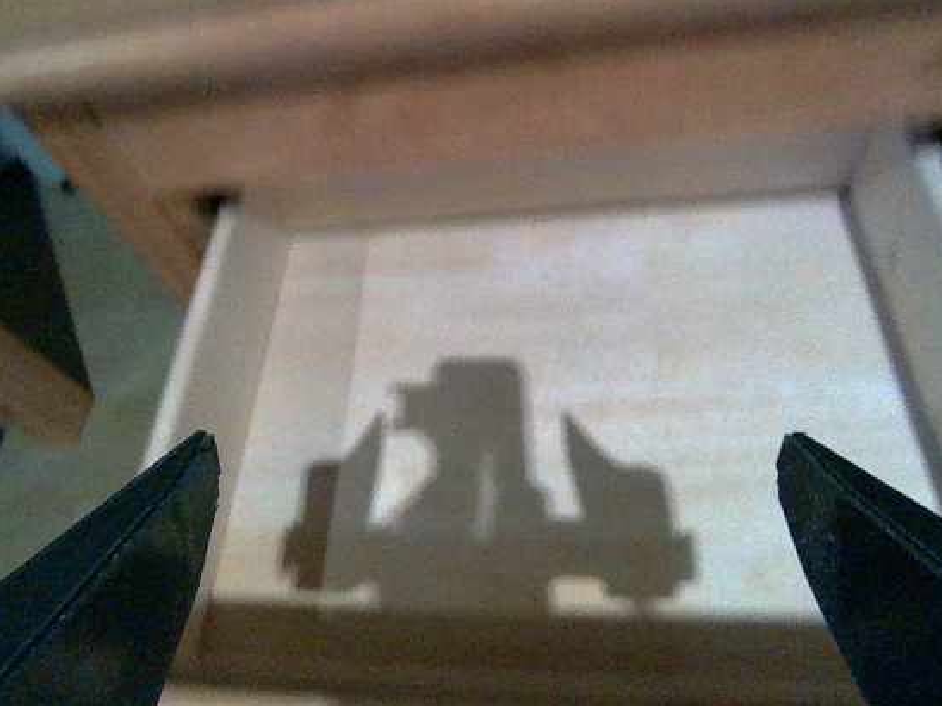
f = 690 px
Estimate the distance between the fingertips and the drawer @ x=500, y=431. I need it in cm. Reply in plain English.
Distance from the claw tips to the drawer is estimated at 26 centimetres.
